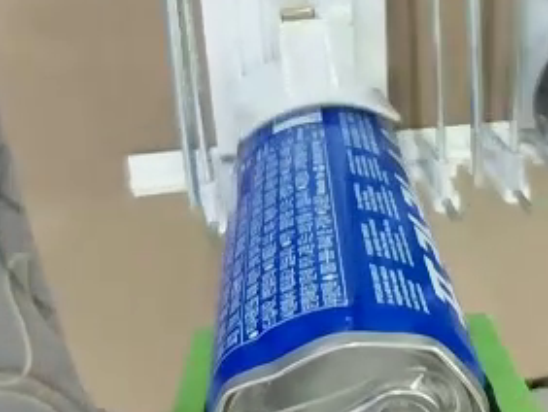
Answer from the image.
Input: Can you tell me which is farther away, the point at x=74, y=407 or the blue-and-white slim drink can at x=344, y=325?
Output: point at x=74, y=407
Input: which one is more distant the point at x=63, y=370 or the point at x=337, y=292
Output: point at x=63, y=370
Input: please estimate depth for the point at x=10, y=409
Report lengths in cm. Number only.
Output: 150.0
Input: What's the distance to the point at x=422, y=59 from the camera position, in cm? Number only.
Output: 25.3
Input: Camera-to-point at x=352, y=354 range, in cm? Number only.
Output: 11.1
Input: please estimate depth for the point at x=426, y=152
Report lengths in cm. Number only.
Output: 26.8
